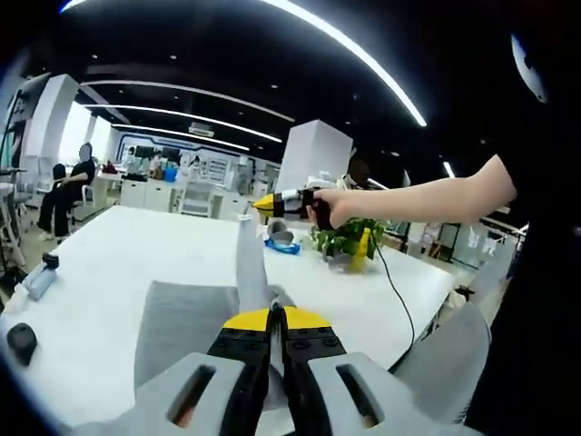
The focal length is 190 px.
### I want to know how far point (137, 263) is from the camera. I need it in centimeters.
42.5 cm

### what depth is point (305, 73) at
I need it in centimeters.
226.4 cm

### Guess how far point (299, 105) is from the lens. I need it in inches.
129.9 in

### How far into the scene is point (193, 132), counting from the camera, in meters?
4.910 m

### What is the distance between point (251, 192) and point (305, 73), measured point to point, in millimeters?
2525 mm

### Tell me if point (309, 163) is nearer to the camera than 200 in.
yes

